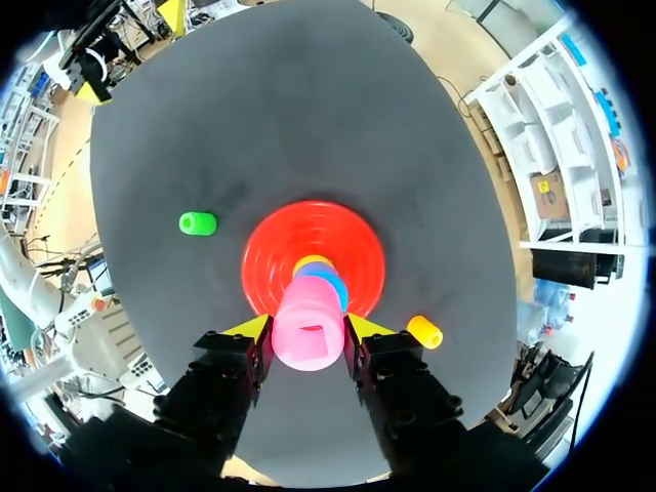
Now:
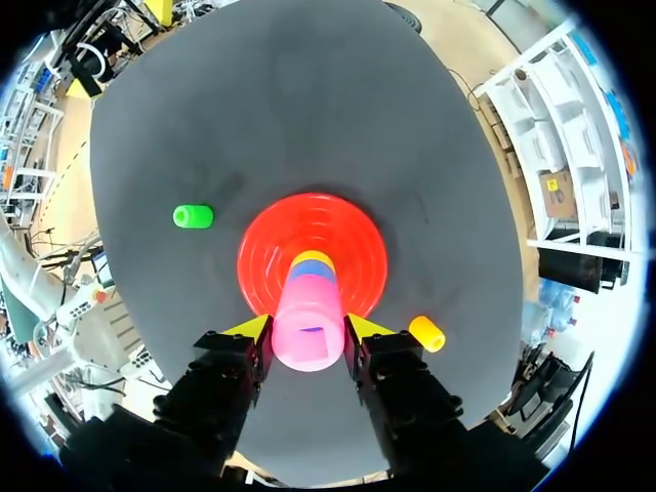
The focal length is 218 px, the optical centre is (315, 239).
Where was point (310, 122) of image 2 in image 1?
[309, 132]
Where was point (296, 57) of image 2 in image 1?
[295, 69]
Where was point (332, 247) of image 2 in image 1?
[332, 251]
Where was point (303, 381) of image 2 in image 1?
[303, 381]
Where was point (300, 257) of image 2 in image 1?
[302, 262]
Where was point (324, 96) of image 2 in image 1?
[322, 108]
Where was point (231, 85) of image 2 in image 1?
[232, 95]
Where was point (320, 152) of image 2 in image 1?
[319, 161]
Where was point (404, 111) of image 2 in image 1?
[398, 121]
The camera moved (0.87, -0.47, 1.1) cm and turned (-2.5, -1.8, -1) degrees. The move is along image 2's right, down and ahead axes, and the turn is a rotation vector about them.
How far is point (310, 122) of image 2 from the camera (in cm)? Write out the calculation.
In image 1: (309, 132)
Lens distortion: too large to triangulate
Depth by eye ≈ 24.0 cm
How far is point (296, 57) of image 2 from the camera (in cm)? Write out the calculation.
In image 1: (295, 69)
Lens distortion: too large to triangulate
Depth by eye ≈ 23.1 cm
